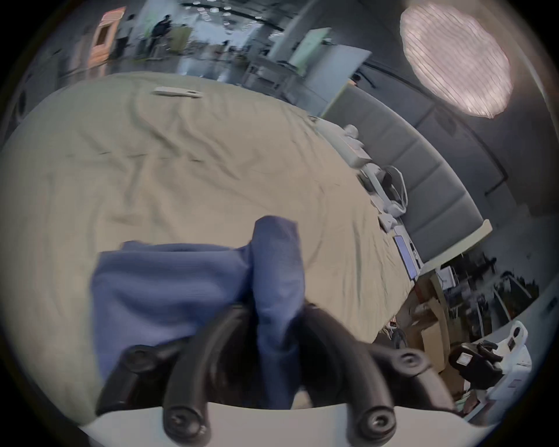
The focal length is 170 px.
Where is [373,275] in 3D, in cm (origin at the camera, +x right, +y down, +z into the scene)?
(20.1, 10.9, 30.7)

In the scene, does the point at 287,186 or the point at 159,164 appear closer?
the point at 159,164

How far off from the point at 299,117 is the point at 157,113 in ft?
2.163

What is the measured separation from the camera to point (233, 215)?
22.4cm

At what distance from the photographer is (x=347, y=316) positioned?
0.217 m

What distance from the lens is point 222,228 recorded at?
204 mm

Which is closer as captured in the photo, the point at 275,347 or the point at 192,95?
the point at 275,347

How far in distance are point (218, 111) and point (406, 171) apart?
2.589ft

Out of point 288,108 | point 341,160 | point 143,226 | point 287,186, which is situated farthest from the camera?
point 288,108

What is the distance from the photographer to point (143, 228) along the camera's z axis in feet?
0.483

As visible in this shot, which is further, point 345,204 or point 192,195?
point 345,204

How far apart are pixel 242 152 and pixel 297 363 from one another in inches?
13.69

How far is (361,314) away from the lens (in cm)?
23.2

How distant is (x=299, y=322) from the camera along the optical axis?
75 mm

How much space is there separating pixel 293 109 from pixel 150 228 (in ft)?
3.058

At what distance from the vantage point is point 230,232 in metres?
0.207

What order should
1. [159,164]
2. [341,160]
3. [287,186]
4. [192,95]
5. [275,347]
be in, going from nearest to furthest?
1. [275,347]
2. [159,164]
3. [287,186]
4. [192,95]
5. [341,160]

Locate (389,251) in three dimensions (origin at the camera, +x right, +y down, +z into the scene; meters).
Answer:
(0.315, 0.078, 0.406)

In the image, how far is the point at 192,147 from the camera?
0.254 metres

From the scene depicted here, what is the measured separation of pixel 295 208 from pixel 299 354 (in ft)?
0.826

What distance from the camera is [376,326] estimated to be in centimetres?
23.3

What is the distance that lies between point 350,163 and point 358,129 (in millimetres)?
351

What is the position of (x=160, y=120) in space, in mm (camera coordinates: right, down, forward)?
(-259, -227, 252)
